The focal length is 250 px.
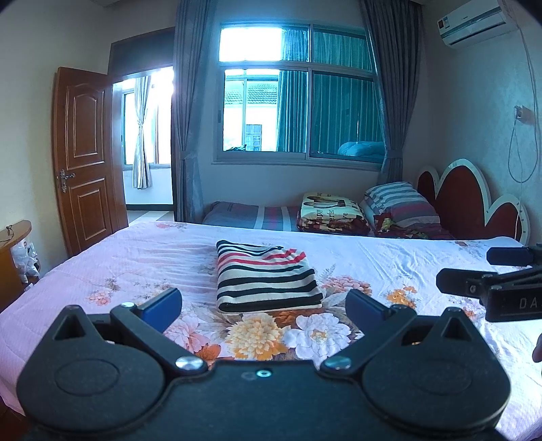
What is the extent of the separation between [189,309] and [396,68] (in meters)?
2.564

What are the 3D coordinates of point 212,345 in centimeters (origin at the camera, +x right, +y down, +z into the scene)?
(-8.9, 19.6, 37.5)

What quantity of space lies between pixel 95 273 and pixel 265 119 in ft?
6.798

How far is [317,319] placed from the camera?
45.1cm

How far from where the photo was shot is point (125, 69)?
1.865 m

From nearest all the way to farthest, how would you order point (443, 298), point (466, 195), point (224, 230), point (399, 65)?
point (443, 298), point (224, 230), point (466, 195), point (399, 65)

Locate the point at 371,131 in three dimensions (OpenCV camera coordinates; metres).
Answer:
(1.032, -0.945, 2.152)

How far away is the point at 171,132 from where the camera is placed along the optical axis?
1.925 m

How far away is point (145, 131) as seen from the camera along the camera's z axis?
137.06 inches

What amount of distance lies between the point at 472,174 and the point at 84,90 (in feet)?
10.564

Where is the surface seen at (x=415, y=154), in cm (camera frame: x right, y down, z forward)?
(144.3, -70.6, 201.6)

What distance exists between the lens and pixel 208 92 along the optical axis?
6.404ft

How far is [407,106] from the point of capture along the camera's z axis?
1.881 metres

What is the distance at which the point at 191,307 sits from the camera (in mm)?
474

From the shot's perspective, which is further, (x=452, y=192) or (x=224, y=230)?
(x=452, y=192)

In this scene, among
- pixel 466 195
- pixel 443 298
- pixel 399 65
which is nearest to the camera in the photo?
pixel 443 298

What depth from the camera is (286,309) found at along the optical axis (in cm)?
47.5

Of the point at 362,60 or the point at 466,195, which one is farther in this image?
the point at 362,60

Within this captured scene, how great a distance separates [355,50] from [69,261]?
8.761 ft

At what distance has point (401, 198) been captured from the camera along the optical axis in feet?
5.501

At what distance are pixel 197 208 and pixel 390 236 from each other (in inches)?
62.55

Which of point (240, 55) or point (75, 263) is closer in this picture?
point (75, 263)

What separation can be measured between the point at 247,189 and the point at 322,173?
0.702 m
